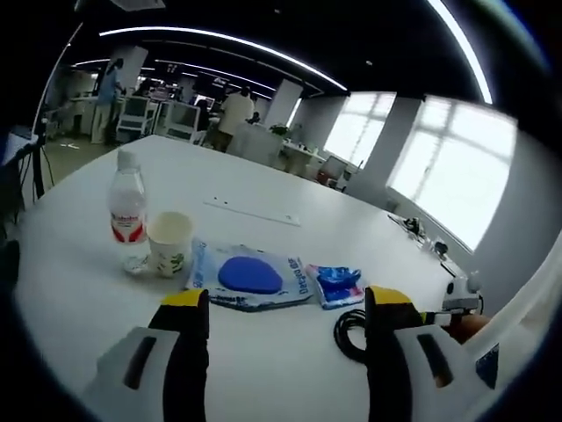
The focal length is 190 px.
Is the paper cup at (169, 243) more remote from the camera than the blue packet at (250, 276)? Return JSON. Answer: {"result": false}
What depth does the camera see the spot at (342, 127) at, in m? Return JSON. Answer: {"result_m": 4.06}
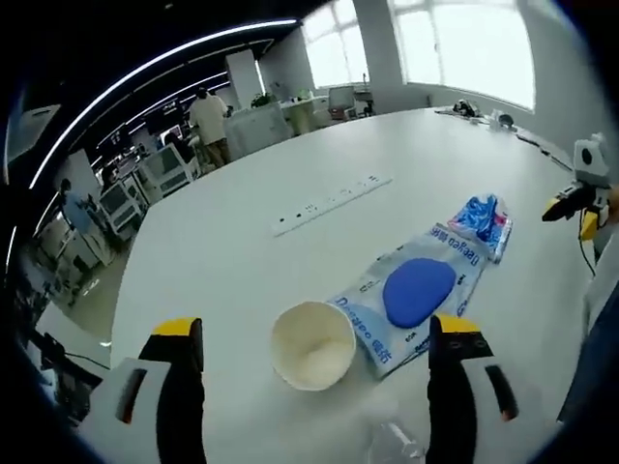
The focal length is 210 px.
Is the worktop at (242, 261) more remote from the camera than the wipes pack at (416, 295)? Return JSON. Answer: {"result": true}
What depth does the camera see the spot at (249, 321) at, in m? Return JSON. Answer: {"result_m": 0.24}
